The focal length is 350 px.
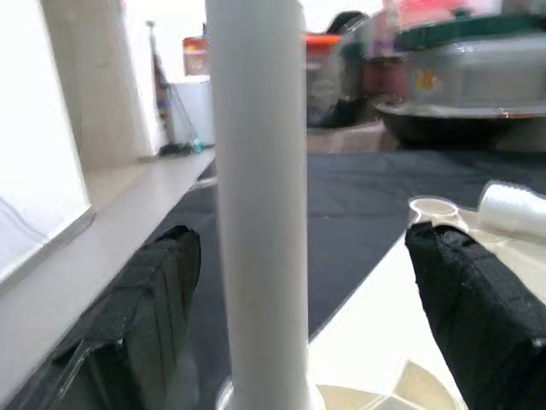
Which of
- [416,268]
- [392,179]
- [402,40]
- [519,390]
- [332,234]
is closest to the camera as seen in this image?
[519,390]

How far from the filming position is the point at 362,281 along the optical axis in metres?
0.32

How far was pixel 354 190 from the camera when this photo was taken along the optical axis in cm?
55.6

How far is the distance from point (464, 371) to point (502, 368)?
1.4cm

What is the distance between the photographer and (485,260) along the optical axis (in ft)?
0.25

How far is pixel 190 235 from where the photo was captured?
10.0cm

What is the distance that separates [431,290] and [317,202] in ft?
1.40

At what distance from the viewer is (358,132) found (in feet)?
3.67

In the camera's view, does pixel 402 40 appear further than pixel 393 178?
Yes

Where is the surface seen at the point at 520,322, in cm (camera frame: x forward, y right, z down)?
(6.1, 4.4, 2.1)

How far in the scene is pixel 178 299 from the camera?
84 millimetres

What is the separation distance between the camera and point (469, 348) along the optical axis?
7.4cm

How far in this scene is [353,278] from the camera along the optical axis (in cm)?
32.9

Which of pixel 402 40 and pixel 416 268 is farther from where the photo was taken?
pixel 402 40

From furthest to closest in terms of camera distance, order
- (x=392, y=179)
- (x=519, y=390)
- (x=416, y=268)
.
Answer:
(x=392, y=179) → (x=416, y=268) → (x=519, y=390)

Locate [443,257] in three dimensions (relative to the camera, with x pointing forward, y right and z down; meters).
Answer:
(0.082, 0.040, 0.013)

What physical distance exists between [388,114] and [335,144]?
0.27 meters

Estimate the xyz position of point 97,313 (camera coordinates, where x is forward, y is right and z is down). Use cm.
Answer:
(6.3, -3.3, 2.1)

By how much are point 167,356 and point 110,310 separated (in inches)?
0.74

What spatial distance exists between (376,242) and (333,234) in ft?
0.17

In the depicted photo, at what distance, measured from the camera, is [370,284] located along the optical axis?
0.31m

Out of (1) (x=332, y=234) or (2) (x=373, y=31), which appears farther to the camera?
(2) (x=373, y=31)
